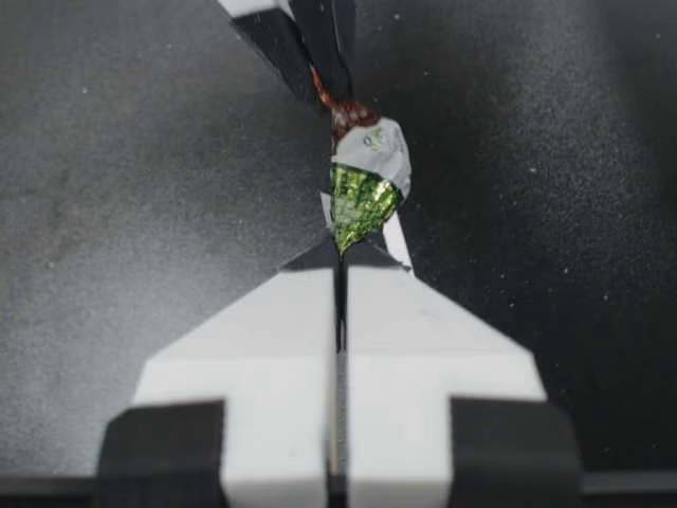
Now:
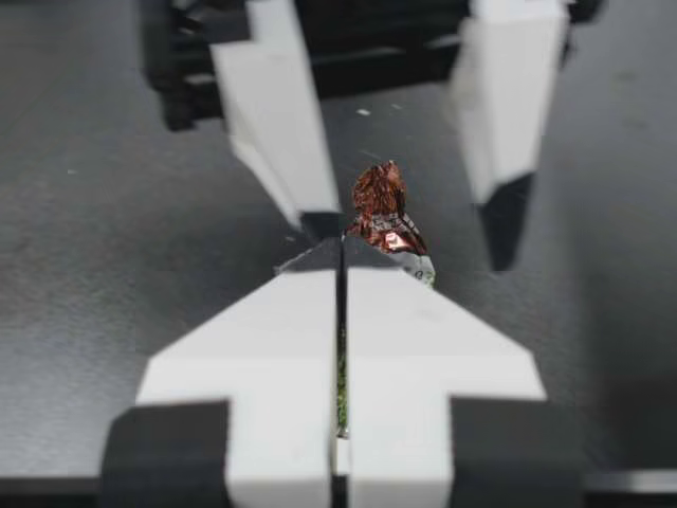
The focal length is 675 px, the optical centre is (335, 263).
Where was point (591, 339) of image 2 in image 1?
[642, 131]
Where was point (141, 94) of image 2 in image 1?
out of view
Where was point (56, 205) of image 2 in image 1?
[81, 129]
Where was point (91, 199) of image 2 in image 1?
[111, 114]
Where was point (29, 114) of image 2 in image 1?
[25, 41]
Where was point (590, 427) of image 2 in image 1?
[652, 224]
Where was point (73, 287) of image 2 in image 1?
[122, 206]
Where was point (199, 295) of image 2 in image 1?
[239, 185]
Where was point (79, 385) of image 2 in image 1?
[156, 296]
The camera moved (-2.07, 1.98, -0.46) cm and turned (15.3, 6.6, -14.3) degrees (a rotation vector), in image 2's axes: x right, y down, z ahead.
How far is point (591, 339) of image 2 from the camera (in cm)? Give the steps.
In image 1: (642, 131)
Lens distortion: small
Without the rotation = (642, 131) rotated by (-15.3, -6.6, 14.3) degrees = (552, 380)
Disparity in y = 380 - 339 = 41 px
Pixels from centre = 380 - 263 = 117 px
Depth = (focal length * move down - pixels from centre * move ahead) / disparity = (675 * 1.98 - 117 * (-0.46)) / 41 = (1336.5 - (-53.82)) / 41 = 1390.32 / 41 = 33.9 cm
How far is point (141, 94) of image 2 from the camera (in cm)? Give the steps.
In image 1: out of view, so can't triangulate
Depth: about 45.7 cm
